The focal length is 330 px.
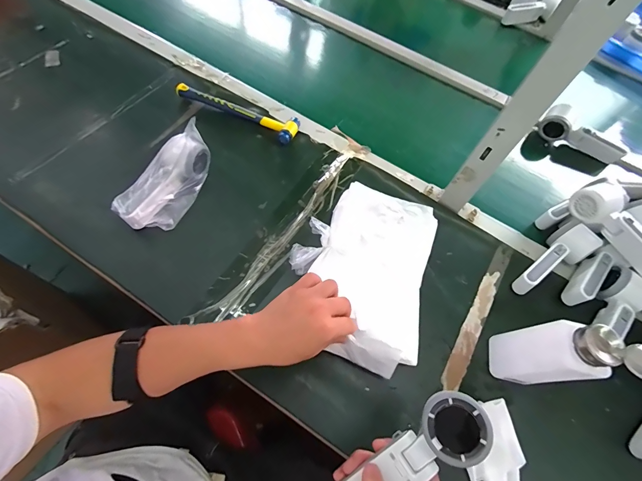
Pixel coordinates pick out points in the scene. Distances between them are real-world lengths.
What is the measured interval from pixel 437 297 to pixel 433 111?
417 mm

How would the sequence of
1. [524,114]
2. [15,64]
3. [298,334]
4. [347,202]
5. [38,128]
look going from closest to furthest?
[298,334] < [524,114] < [347,202] < [38,128] < [15,64]

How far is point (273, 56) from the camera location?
158.2cm

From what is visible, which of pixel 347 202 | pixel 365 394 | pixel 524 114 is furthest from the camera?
pixel 347 202

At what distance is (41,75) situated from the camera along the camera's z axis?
0.634 meters

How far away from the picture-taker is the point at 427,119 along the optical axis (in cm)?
68.7

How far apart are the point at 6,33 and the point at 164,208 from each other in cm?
60.2

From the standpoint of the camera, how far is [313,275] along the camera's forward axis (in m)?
0.401

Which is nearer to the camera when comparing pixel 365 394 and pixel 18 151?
pixel 365 394

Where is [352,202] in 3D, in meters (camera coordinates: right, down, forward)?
(0.048, -0.056, 0.490)

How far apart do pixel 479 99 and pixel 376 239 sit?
469mm

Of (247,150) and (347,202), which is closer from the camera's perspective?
(347,202)

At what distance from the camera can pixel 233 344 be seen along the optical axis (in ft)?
1.137

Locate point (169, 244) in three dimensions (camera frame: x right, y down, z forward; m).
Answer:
(-0.292, 0.007, 0.630)

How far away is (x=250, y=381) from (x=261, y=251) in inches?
7.44

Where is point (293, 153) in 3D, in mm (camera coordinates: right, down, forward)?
(-51, -163, 614)

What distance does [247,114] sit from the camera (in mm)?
627

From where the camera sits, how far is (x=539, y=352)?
385 millimetres

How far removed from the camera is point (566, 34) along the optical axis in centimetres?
31.5

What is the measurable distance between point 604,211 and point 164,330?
650 mm

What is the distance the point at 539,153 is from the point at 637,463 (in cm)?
56.9

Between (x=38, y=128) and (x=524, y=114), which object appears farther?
(x=38, y=128)

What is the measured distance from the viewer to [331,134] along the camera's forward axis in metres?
0.651
